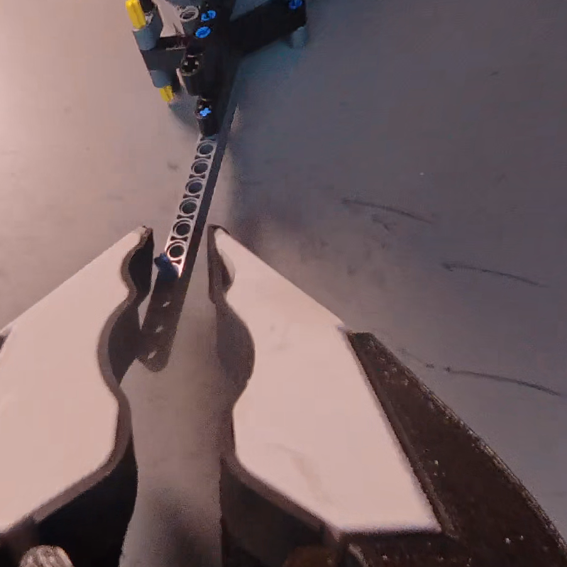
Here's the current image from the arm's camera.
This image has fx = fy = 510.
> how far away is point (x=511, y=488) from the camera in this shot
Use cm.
7.6 cm or so.
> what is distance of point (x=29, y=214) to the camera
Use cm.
That's 16.7 cm.
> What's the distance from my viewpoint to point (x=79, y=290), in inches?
Estimated at 4.0 in.
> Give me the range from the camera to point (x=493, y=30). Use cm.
23.2 cm.
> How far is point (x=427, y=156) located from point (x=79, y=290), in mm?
Looks like 149 mm.
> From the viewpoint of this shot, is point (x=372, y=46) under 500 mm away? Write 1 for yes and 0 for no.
1
